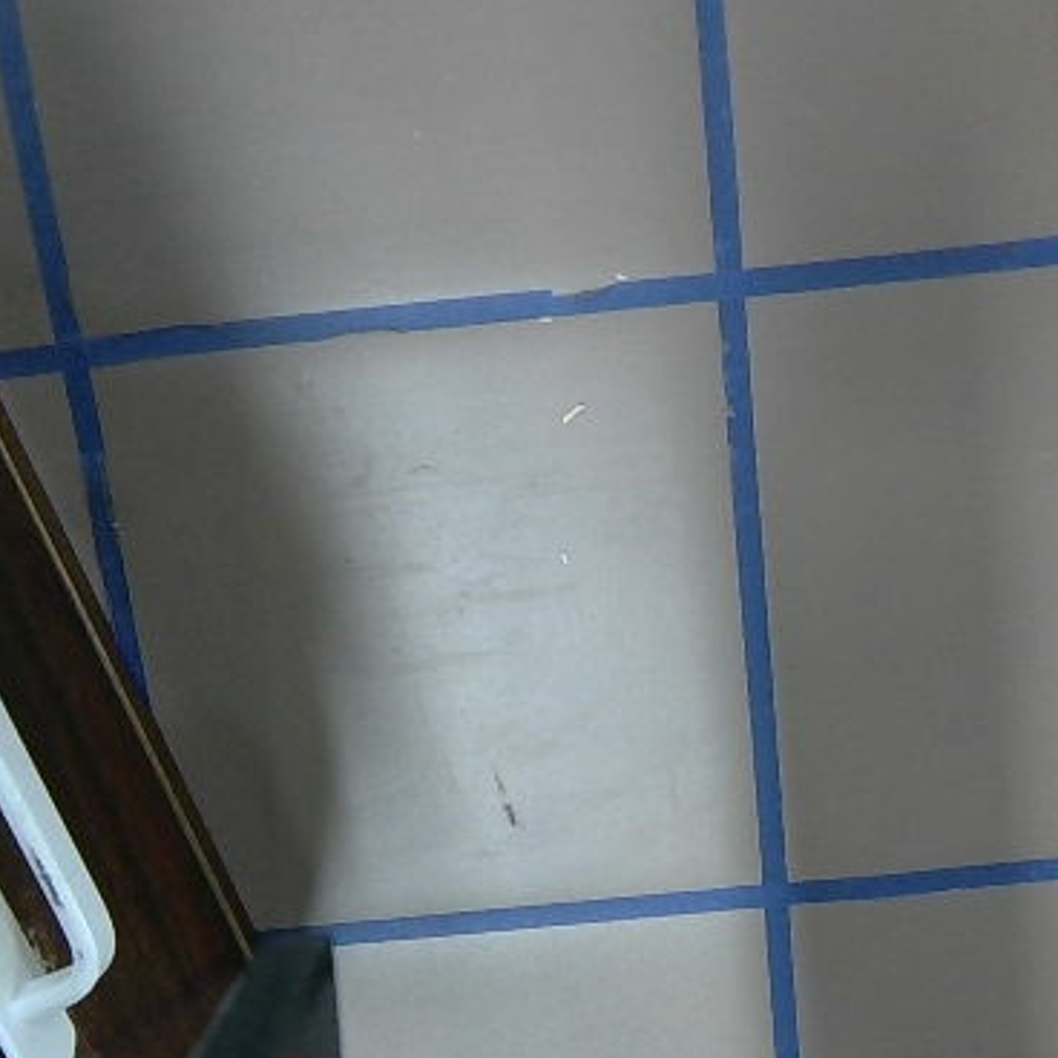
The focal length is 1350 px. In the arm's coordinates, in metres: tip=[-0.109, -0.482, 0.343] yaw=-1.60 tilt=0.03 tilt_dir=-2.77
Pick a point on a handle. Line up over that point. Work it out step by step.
Handle: at (24, 1004)
Where the gripper would land: (686, 520)
Error right in the image ≈ -0.181 m
Error up in the image ≈ -0.102 m
Image right, in the arm's axes = (cos(yaw), sin(yaw)) = (cos(-1.60), sin(-1.60)) = (-0.029, -1.000)
Image up, in the arm's axes = (-sin(yaw), cos(yaw)) = (1.000, -0.029)
Move = error right * image right + error up * image up = -0.181 * (-0.029, -1.000) + (-0.102) * (1.000, -0.029) = (-0.097, 0.184) m
Goal = tip + move = (-0.109, -0.482) + (-0.097, 0.184) = (-0.206, -0.298) m
Length of the move = sqrt((-0.097)^2 + 0.184^2) = 0.208 m
Lined up before the move (within 0.02 m)? 0.208 >= 0.02, so no
